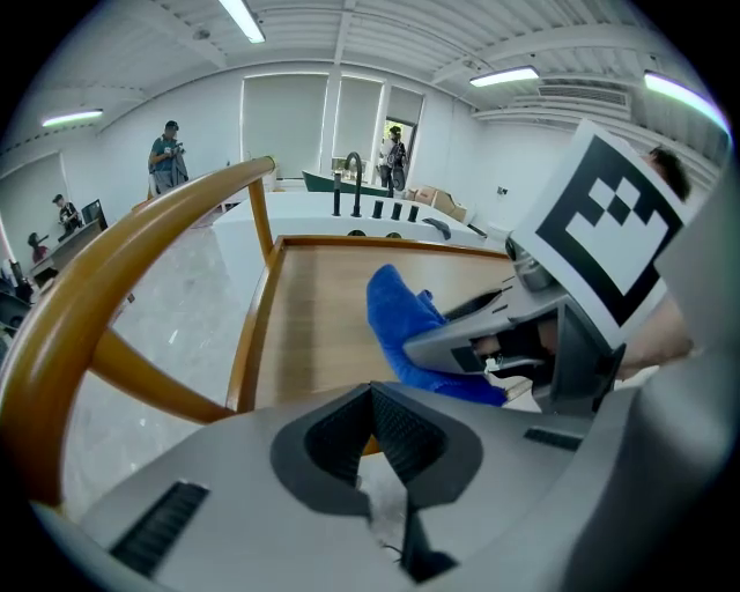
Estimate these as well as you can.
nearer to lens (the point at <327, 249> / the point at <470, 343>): The point at <470, 343>
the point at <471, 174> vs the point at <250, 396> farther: The point at <471, 174>
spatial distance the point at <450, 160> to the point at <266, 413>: 4.60 meters
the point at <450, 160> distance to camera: 3.02 meters
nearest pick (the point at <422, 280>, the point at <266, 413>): The point at <266, 413>
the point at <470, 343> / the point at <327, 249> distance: 0.26 meters
